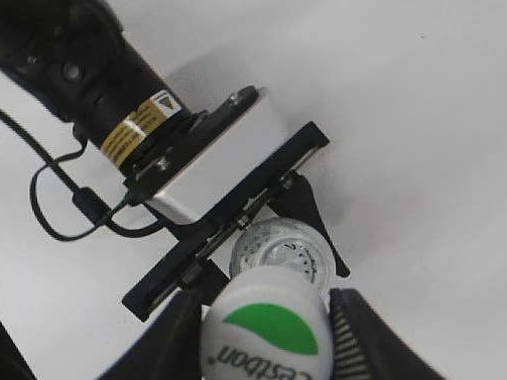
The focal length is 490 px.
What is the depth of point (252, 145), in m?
0.224
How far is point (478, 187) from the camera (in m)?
0.380
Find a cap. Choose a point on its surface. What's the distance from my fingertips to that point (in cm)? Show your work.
Where the fingertips would meet: pixel (267, 327), depth ≈ 12.1 cm
Cap: pixel (265, 343), depth ≈ 10.6 cm
Forward = object depth - fingertip depth = 10.6 - 12.1 = -1.5 cm
Right of the fingertips ≈ 0.0 cm
Down from the fingertips ≈ 0.0 cm
Distance = sqrt(forward^2 + right^2 + down^2) = sqrt((-1.5)^2 + 0.0^2 + 0.0^2) = 1.5 cm
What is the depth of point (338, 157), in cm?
38.2
